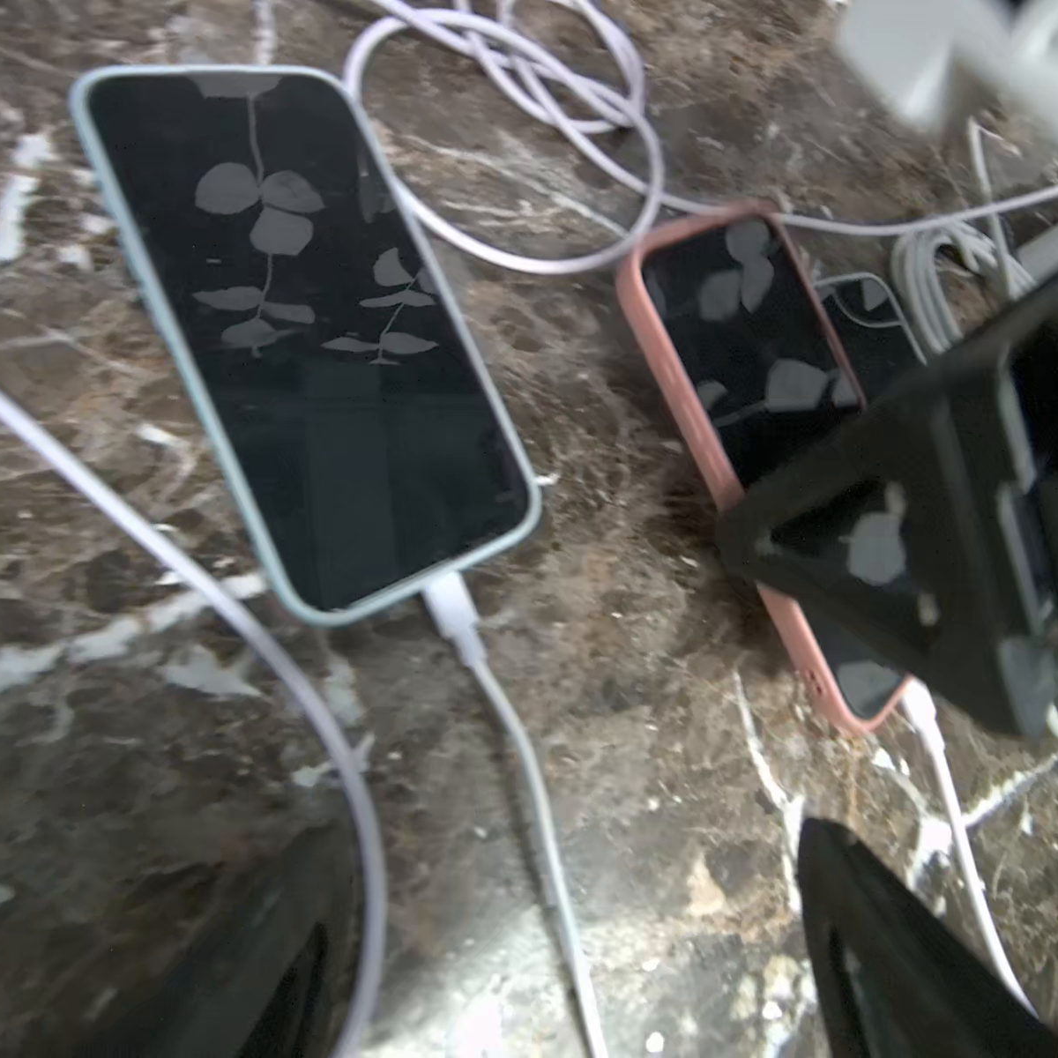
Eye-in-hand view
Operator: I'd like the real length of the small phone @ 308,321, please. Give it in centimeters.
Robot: 15.2 centimeters.
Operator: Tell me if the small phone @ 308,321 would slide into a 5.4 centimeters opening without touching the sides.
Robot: Nope.
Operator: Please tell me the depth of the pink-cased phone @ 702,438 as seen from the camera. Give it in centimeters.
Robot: 17.3 centimeters.
